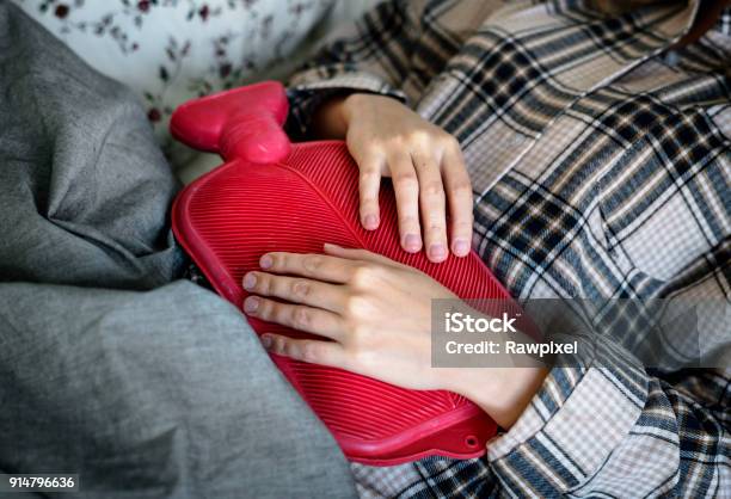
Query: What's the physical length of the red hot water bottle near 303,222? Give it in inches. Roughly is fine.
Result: Roughly 12 in.
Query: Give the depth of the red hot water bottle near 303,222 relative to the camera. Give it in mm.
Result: Roughly 697 mm.
